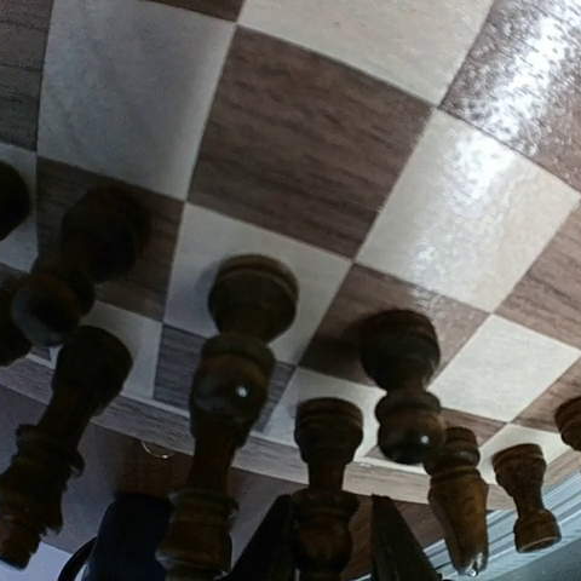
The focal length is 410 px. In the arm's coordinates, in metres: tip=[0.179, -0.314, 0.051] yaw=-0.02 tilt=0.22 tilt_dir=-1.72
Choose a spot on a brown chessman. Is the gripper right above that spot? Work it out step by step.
Brown chessman: pixel (24, 495)
Where the gripper would land: (337, 448)
Offset right in the image ≈ -0.054 m
Offset up in the image ≈ 0.040 m (as if seen from straight overhead; perspective puts the point's pixel below the landing spot)
Image right, in the arm's axes = (cos(yaw), sin(yaw)) = (cos(-0.02), sin(-0.02)) = (1.000, -0.020)
Image up, in the arm's axes = (-sin(yaw), cos(yaw)) = (0.020, 1.000)
Move = offset right × image right + offset up × image up = -0.054 × (1.000, -0.020) + 0.040 × (0.020, 1.000) = (-0.053, 0.041) m
Target = tip + move = (0.179, -0.314) + (-0.053, 0.041) = (0.126, -0.273) m
Length of the move = √((-0.053)² + 0.041²) = 0.067 m
Lined up (within 0.02 m)? 0.067 ≥ 0.02, so no
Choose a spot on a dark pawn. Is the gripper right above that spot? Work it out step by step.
Dark pawn: pixel (105, 229)
Where the gripper would land: (337, 448)
Offset right in the image ≈ -0.037 m
Offset up in the image ≈ 0.073 m
Image right, in the arm's axes = (cos(yaw), sin(yaw)) = (cos(-0.02), sin(-0.02)) = (1.000, -0.020)
Image up, in the arm's axes = (-sin(yaw), cos(yaw)) = (0.020, 1.000)
Move = offset right × image right + offset up × image up = -0.037 × (1.000, -0.020) + 0.073 × (0.020, 1.000) = (-0.036, 0.074) m
Target = tip + move = (0.179, -0.314) + (-0.036, 0.074) = (0.143, -0.240) m
Length of the move = √((-0.036)² + 0.074²) = 0.082 m
Lined up (within 0.02 m)? 0.082 ≥ 0.02, so no
